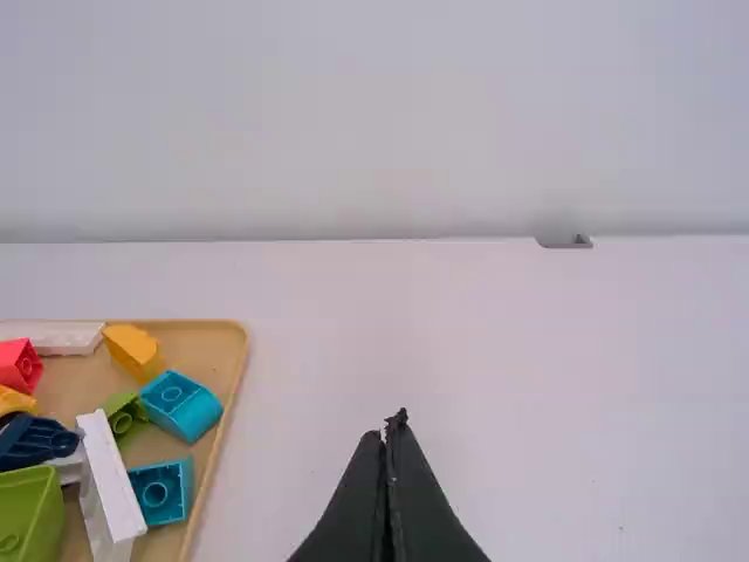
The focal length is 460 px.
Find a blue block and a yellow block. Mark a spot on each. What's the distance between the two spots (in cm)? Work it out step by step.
Blue block: at (181, 405), depth ≈ 30.9 cm
Yellow block: at (135, 353), depth ≈ 33.9 cm
Gap in the image plane ≈ 5.8 cm
Depth gap = 33.9 - 30.9 = 3.0 cm
Distance = √(gap in the image plane² + depth gap²) = √(5.8² + 3.0²) = 6.5 cm
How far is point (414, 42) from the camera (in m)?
0.478
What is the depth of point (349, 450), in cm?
31.2
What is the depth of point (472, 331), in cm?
42.0
